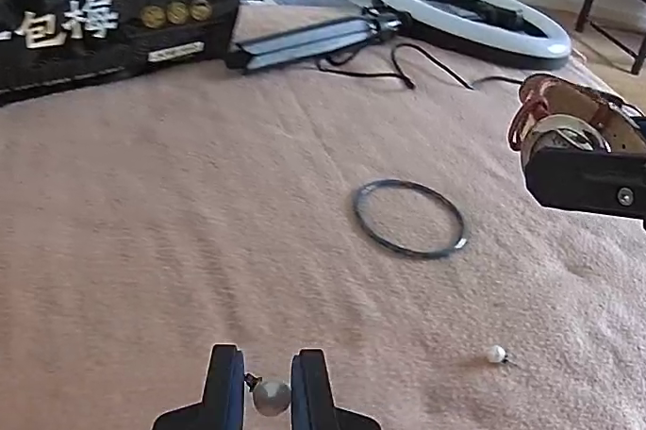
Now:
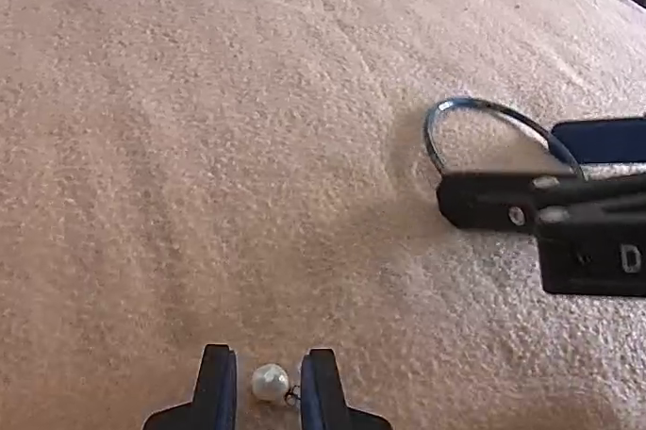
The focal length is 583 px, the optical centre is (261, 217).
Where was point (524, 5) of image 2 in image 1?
[467, 115]
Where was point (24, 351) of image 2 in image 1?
[150, 346]
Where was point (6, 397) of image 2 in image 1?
[143, 369]
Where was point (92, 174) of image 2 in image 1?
[177, 252]
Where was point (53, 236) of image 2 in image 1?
[159, 287]
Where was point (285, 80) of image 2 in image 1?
[289, 191]
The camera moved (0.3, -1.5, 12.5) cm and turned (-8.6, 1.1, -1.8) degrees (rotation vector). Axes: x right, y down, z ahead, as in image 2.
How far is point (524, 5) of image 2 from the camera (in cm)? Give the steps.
In image 1: (467, 115)
Lens distortion: too large to triangulate
Estimated depth ≈ 31.9 cm
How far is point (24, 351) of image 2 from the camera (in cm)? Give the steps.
In image 1: (150, 346)
Lens distortion: too large to triangulate
Estimated depth ≈ 13.0 cm
